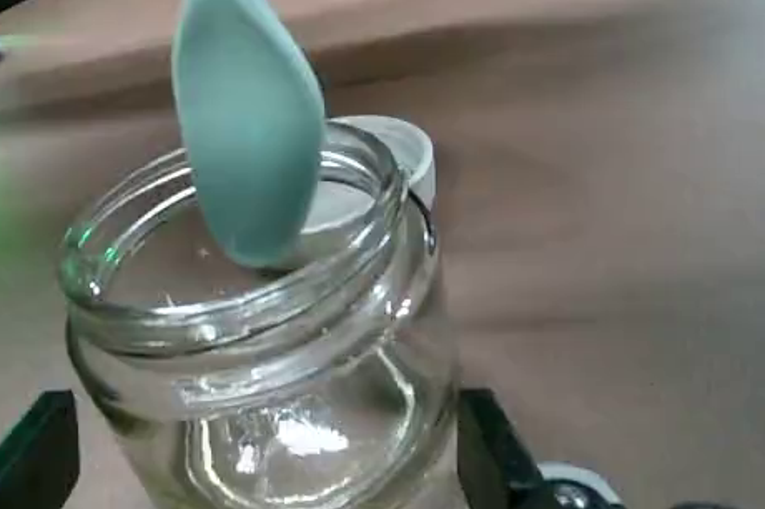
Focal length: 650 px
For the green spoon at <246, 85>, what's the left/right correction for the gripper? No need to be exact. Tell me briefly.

Should be 4mm left.

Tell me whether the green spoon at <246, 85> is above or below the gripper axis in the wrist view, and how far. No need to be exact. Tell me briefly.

Just 74mm up.

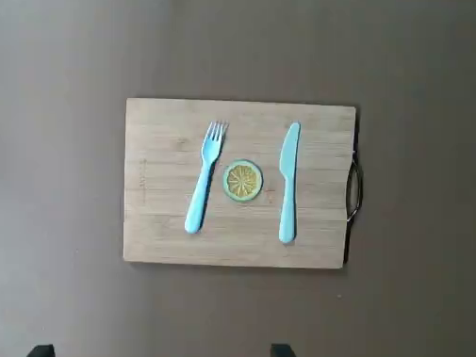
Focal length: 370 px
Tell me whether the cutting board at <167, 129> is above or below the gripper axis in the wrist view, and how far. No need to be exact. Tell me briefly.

Just 143mm up.

